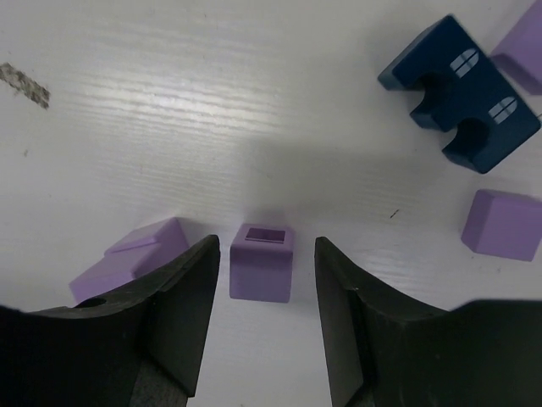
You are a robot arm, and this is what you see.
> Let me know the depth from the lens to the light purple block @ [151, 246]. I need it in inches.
approx. 6.1 in
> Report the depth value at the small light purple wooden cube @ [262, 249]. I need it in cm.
approx. 15.3 cm
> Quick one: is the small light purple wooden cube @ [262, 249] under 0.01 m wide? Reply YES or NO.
NO
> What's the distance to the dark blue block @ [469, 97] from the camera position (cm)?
approx. 13.0 cm
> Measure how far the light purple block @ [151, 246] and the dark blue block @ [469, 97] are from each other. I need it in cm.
approx. 15.0 cm
